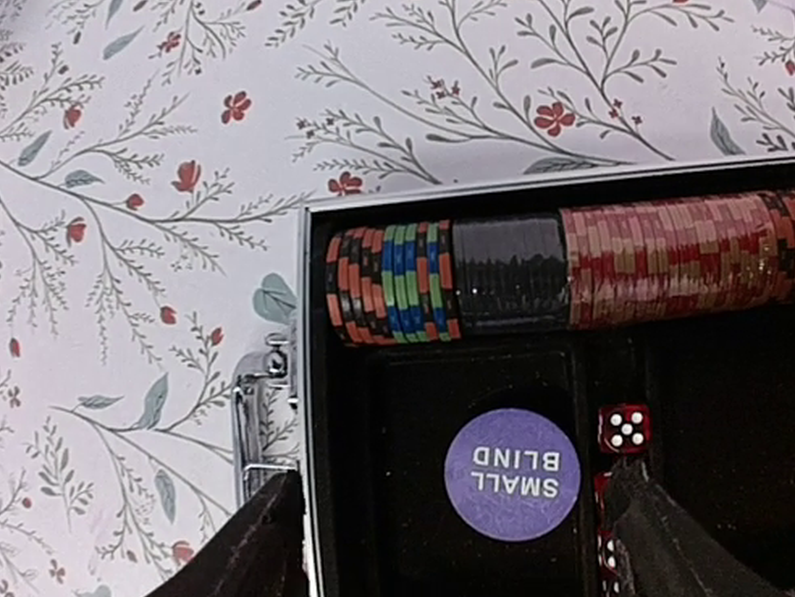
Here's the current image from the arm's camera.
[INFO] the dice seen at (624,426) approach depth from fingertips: 5.6 cm
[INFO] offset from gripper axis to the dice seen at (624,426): right: 5.5 cm and down: 4.3 cm
